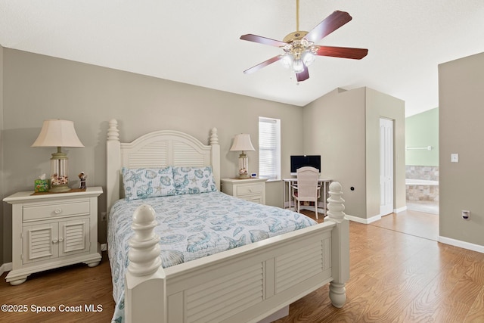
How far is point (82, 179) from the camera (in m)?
2.654
